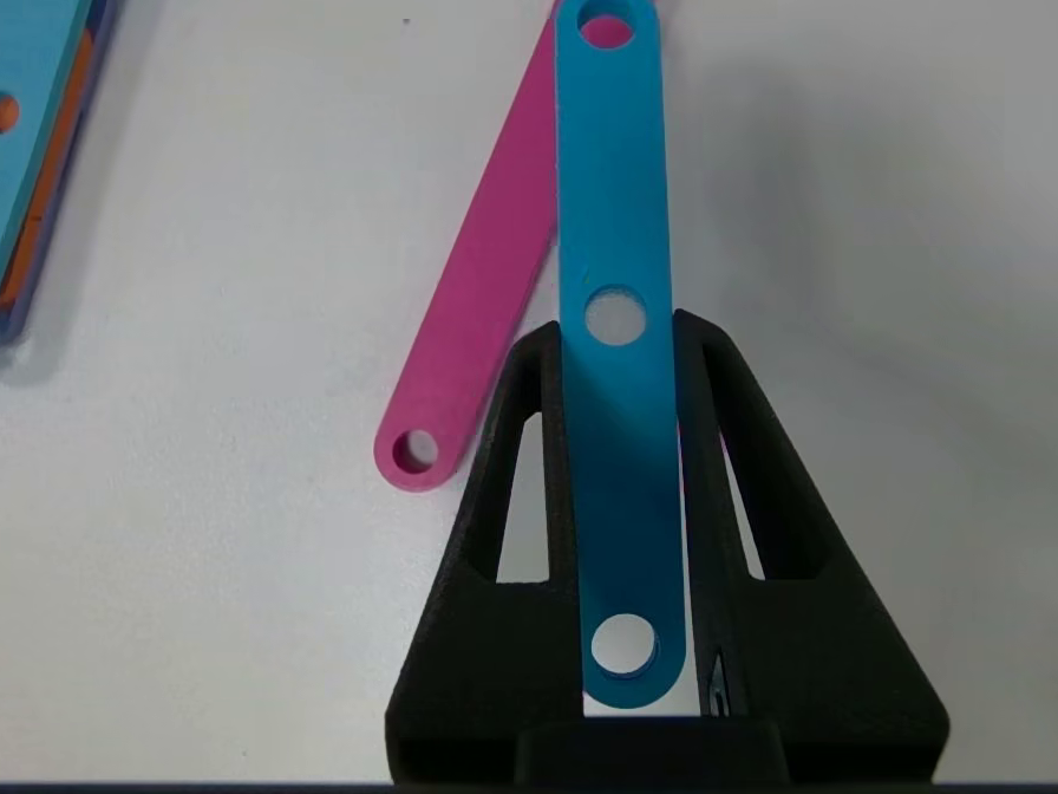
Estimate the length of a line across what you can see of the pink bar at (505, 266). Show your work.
True span ≈ 1.8 cm
Edges: (455, 245), (537, 279)
Span in pixels = √((537 - 455)² + (279 - 245)²) = 89 px
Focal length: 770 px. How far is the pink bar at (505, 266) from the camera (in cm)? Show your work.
Depth = focal length · true span / span in pixels = 770 · 1.8 / 89 = 15.6 cm
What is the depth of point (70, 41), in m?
0.162
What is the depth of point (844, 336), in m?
0.158
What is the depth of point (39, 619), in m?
0.166
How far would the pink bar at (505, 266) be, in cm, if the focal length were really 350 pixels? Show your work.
Depth = focal length · true span / span in pixels = 350 · 1.8 / 89 = 7.1 cm
